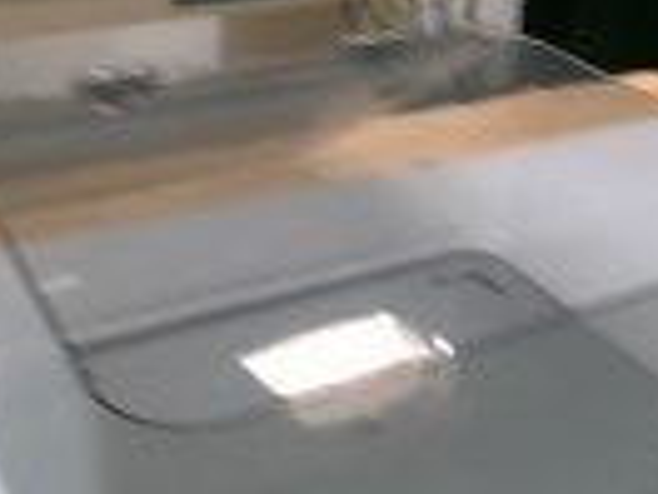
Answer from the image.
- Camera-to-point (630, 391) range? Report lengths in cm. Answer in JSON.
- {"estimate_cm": 28.1}
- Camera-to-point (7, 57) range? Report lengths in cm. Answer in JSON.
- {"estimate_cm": 223.1}
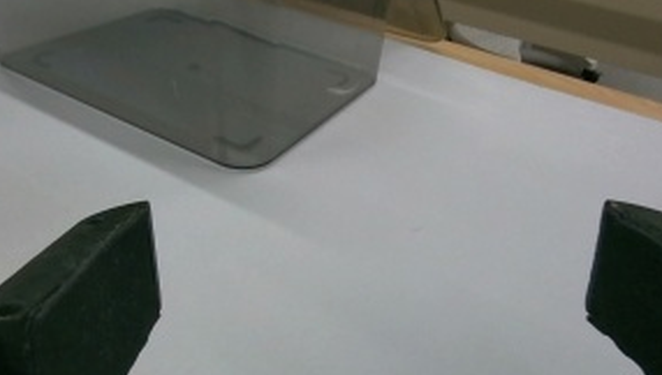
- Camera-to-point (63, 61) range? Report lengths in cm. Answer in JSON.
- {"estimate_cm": 29.4}
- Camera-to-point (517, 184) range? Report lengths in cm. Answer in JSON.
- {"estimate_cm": 28.4}
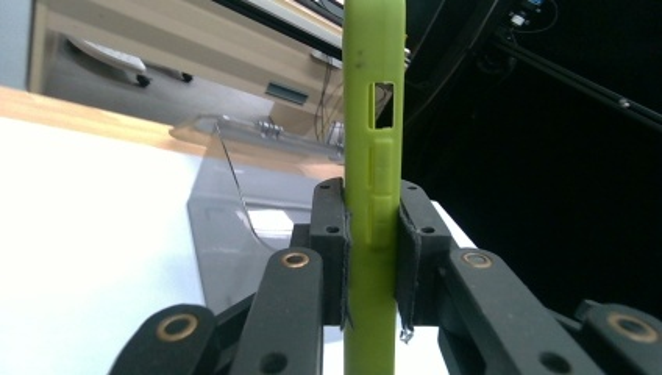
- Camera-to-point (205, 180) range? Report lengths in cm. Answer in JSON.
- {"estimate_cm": 30.6}
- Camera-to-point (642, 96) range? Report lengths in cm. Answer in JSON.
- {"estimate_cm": 99.9}
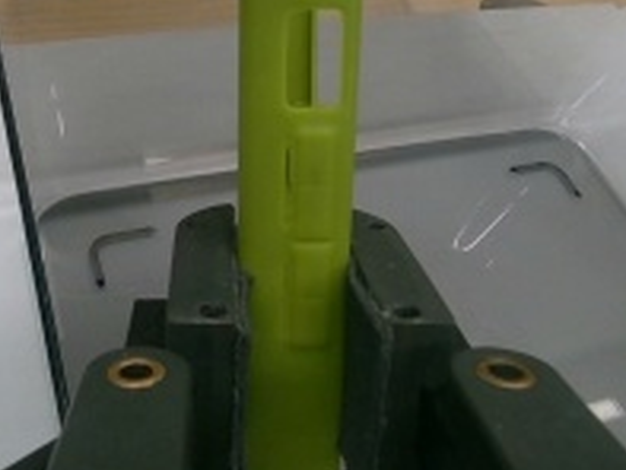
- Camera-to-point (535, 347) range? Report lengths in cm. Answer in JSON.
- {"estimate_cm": 23.8}
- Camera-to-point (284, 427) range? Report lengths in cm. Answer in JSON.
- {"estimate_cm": 9.6}
